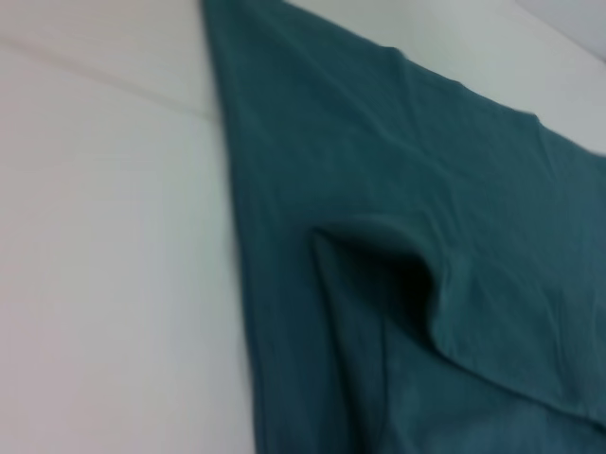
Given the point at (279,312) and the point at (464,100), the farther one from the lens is the point at (464,100).
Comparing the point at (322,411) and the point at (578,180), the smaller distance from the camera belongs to the point at (322,411).
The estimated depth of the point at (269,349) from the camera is 235 mm.
